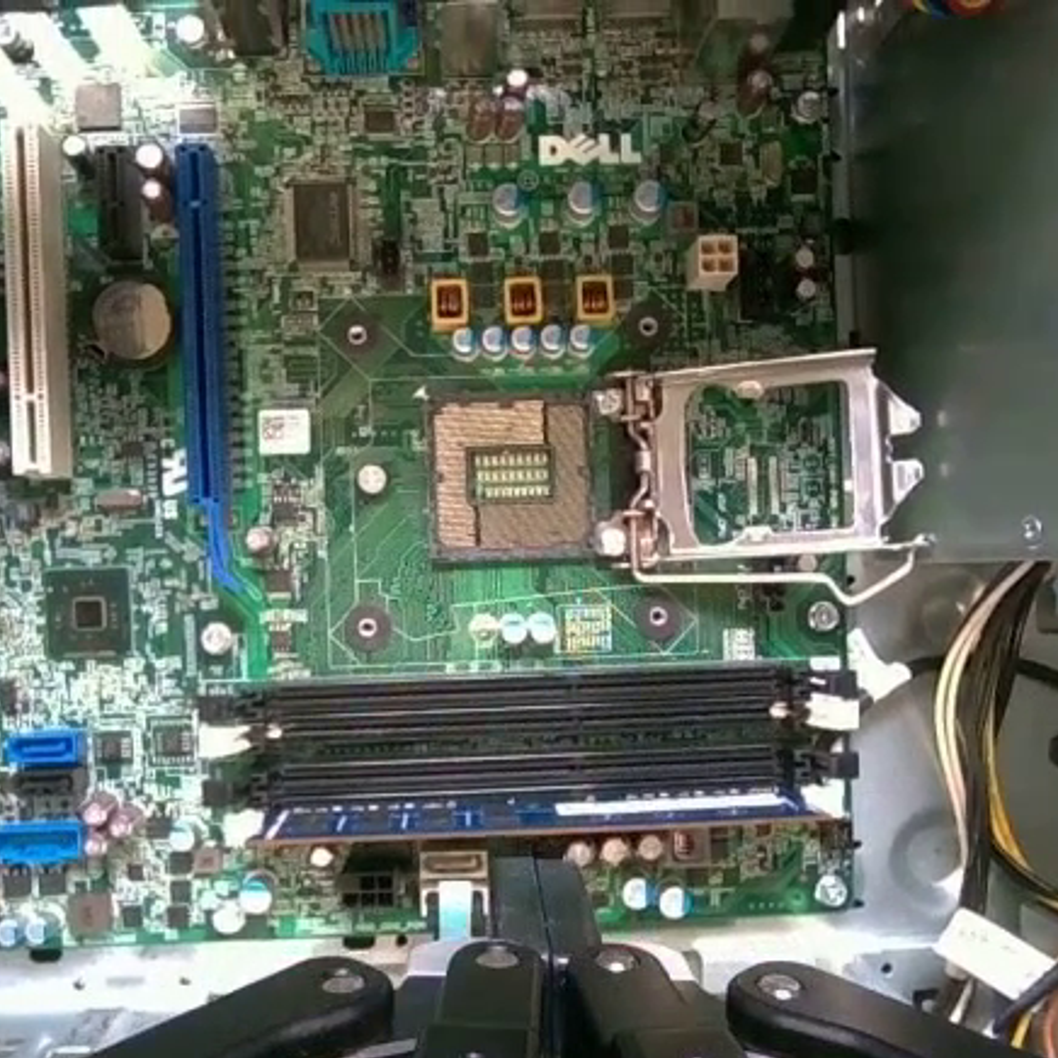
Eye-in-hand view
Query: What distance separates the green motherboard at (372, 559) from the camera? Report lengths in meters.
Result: Maybe 0.247 m.
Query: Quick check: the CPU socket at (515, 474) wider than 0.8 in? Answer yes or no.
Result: yes
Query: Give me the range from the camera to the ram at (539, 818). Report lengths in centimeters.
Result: I'd say 22.8 cm.
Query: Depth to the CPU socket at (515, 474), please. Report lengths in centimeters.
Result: Roughly 24.6 cm.
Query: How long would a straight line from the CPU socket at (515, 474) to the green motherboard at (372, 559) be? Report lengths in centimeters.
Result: Roughly 4.3 cm.
